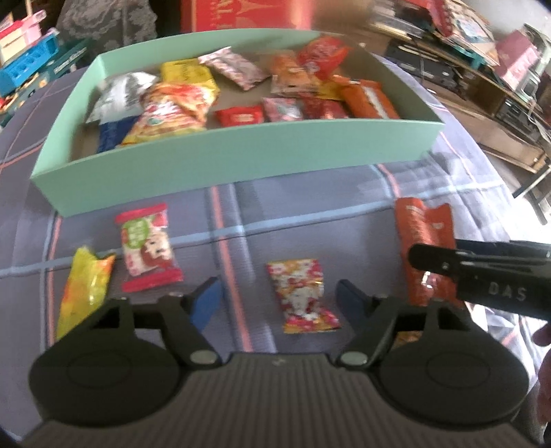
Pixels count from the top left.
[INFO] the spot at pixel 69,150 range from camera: 7.2 inches
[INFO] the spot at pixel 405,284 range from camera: 7.0 inches
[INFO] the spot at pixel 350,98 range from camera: 10.3 inches
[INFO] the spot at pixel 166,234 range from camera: 6.5 inches
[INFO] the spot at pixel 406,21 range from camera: 24.2 inches
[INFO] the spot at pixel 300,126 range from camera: 6.8 inches
